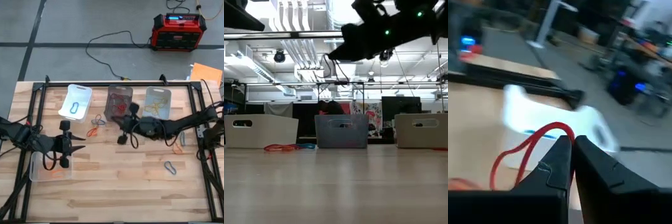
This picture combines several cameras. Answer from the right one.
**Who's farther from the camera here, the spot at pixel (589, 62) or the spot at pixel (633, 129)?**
spot at pixel (589, 62)

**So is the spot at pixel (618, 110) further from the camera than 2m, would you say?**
yes

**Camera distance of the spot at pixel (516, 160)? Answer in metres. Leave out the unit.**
0.34

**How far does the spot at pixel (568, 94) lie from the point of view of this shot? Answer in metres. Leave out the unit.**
0.62

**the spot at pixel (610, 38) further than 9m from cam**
no

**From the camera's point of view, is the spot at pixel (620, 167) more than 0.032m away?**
yes

